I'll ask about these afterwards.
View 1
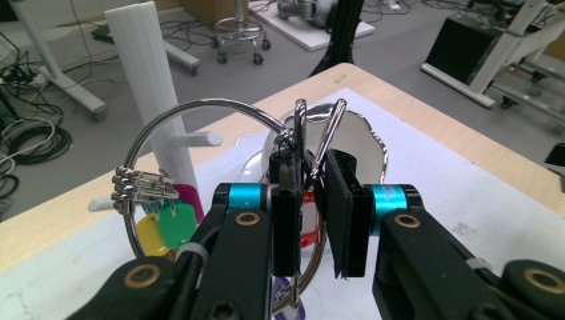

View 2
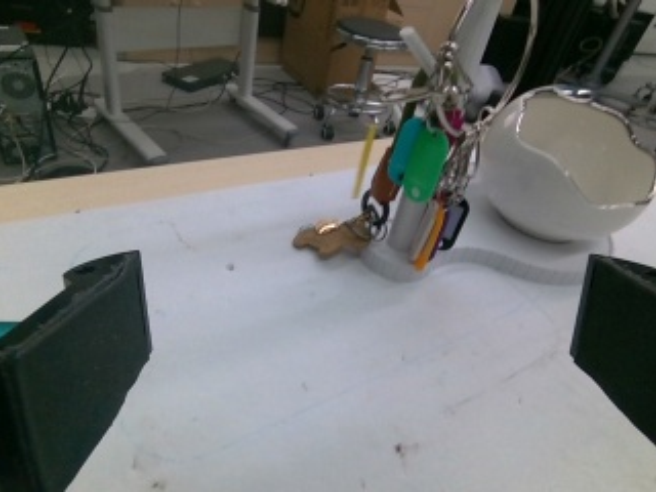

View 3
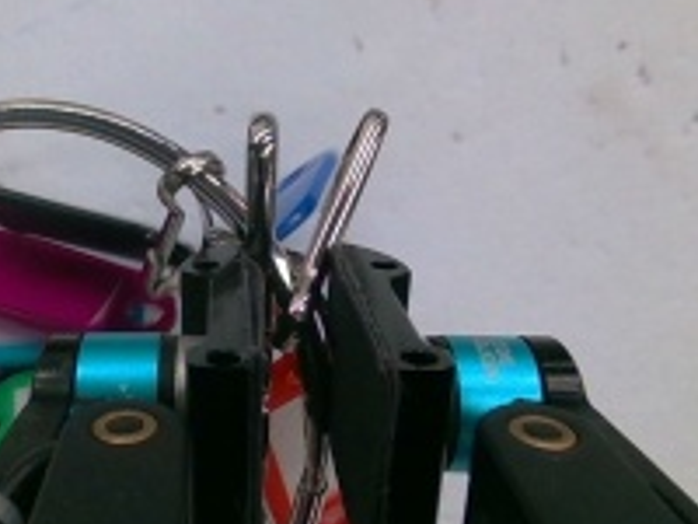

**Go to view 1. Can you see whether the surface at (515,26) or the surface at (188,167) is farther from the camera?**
the surface at (515,26)

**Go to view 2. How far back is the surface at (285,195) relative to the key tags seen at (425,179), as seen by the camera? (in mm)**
110 mm

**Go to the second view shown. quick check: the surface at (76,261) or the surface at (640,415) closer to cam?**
the surface at (640,415)

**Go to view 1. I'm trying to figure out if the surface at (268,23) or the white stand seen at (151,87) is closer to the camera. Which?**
the white stand seen at (151,87)

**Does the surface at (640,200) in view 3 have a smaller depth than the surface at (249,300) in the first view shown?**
no

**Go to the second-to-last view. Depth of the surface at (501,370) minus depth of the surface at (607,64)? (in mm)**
-3055 mm

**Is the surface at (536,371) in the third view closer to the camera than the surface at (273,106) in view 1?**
yes

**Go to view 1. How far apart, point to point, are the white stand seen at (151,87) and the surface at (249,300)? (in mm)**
121 mm

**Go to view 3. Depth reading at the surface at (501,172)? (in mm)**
180 mm

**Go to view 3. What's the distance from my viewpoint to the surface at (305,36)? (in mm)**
179 mm

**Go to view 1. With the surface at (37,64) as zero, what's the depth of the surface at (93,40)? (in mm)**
326 mm

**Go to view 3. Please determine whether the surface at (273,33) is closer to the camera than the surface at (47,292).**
no

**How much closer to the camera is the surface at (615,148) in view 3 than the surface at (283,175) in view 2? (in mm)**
252 mm

